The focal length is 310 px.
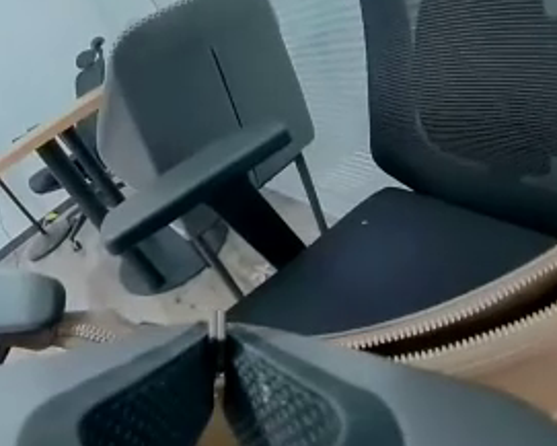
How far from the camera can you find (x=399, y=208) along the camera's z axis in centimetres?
44.2

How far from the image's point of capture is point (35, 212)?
2.067 meters

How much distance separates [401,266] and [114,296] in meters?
1.243

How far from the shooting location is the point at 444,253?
0.365 metres

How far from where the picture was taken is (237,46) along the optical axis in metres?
0.461

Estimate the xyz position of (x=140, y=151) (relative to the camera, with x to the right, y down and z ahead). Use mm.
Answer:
(-218, -111, 452)

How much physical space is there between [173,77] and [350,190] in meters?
0.681

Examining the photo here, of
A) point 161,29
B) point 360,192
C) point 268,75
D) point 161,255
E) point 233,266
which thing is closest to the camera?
point 161,29

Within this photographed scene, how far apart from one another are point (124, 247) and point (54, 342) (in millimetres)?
188

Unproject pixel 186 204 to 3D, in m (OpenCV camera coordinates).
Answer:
(-0.096, -0.018, 0.314)

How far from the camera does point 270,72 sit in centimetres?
53.9

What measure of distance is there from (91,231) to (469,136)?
2.042m

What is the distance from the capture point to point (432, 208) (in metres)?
0.420

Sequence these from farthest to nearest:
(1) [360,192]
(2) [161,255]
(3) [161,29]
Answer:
(2) [161,255]
(1) [360,192]
(3) [161,29]

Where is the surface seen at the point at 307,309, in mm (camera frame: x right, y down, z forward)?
(34, 101, 369)

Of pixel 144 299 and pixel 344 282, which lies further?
pixel 144 299

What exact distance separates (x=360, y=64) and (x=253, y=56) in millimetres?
260

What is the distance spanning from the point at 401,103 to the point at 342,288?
234mm

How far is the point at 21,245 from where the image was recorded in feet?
6.731

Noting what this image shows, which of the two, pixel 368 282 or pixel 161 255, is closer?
pixel 368 282

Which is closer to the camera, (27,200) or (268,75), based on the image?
(268,75)

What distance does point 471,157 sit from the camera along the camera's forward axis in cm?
34.3

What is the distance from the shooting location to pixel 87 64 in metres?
1.672
